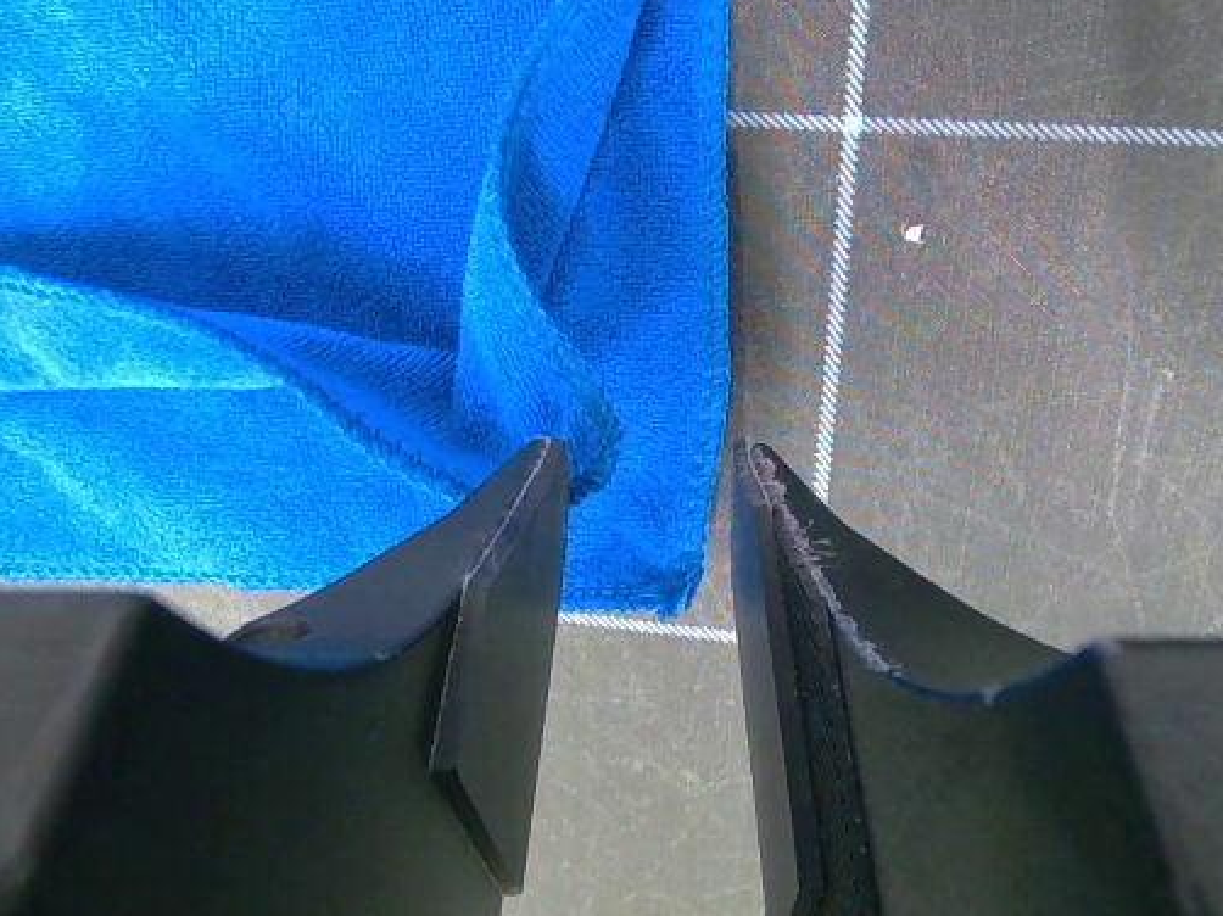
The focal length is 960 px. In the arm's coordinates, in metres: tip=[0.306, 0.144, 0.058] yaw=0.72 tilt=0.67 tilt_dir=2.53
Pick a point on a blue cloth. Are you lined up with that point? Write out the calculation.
Blue cloth: at (303, 81)
Going straight down, the gripper lands at: (684, 395)
Gap right in the image ≈ -0.075 m
Gap up in the image ≈ 0.060 m
Image right, in the arm's axes = (cos(yaw), sin(yaw)) = (cos(0.72), sin(0.72)) = (0.752, 0.659)
Image up, in the arm's axes = (-sin(yaw), cos(yaw)) = (-0.659, 0.752)
Move = gap right · image right + gap up · image up = -0.075 · (0.752, 0.659) + 0.060 · (-0.659, 0.752) = (-0.096, -0.004) m
New position = tip + move = (0.306, 0.144) + (-0.096, -0.004) = (0.210, 0.140) m
Distance to move = √((-0.096)² + (-0.004)²) = 0.096 m
Lined up (within 0.02 m)? 0.096 ≥ 0.02, so no
